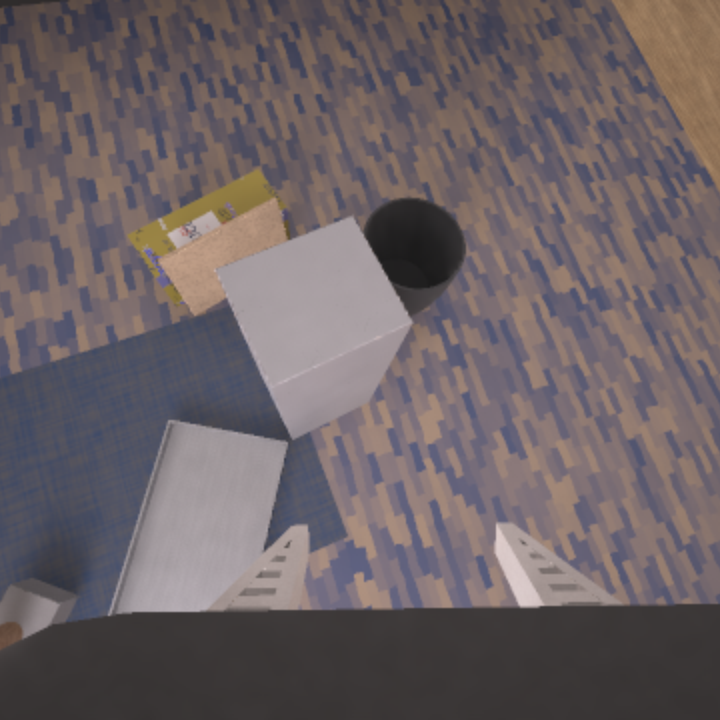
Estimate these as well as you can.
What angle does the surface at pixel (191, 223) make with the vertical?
90 deg.

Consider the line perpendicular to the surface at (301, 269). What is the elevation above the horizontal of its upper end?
90 deg.

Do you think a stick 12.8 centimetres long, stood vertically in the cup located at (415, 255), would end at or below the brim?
Nope.

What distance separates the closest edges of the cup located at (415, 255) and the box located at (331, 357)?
4.2 centimetres.

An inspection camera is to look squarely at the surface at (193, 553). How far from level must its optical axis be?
90 deg.

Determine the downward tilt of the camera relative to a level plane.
73 deg.

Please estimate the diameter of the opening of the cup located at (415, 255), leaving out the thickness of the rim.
8.9 centimetres.

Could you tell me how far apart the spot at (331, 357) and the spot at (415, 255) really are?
28.9 centimetres.

